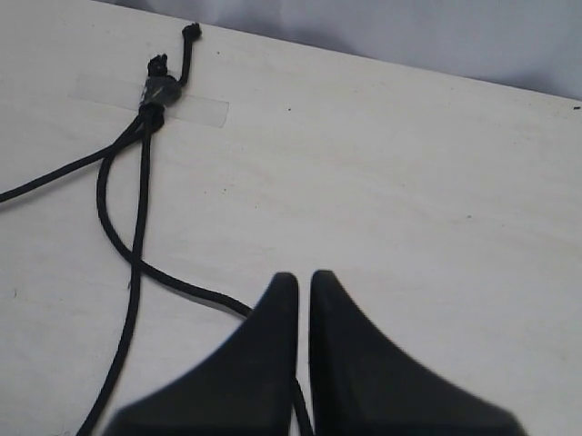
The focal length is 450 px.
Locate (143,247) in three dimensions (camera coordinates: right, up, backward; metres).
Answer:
(-0.109, -0.036, -0.335)

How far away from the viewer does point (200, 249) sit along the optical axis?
33.8cm

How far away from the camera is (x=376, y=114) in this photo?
424 millimetres

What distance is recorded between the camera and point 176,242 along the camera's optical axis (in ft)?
1.115

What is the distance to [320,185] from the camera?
1.235ft

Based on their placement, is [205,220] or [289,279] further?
[205,220]

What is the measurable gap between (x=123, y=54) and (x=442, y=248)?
0.348 meters

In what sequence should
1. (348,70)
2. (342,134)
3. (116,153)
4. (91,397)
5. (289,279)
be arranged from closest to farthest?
1. (289,279)
2. (91,397)
3. (116,153)
4. (342,134)
5. (348,70)

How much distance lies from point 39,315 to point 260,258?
154mm

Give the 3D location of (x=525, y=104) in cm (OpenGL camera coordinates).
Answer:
(23.1, 9.4, -44.5)

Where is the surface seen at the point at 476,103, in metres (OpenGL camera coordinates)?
(0.183, 0.095, -0.442)

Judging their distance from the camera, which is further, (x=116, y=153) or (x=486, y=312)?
(x=116, y=153)

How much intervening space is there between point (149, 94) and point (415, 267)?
268mm

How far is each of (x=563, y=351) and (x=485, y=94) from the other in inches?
9.84

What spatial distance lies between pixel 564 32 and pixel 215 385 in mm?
455

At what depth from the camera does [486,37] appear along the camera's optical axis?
42.2 cm

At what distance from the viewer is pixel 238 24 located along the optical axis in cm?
47.8

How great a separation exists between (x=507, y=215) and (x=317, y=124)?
0.179m

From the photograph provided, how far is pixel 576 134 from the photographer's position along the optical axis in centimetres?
42.9

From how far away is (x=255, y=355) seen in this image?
0.074 m

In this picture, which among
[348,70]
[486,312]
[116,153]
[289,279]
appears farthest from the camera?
[348,70]

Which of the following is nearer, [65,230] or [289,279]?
[289,279]

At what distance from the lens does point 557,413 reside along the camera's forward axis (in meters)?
0.294
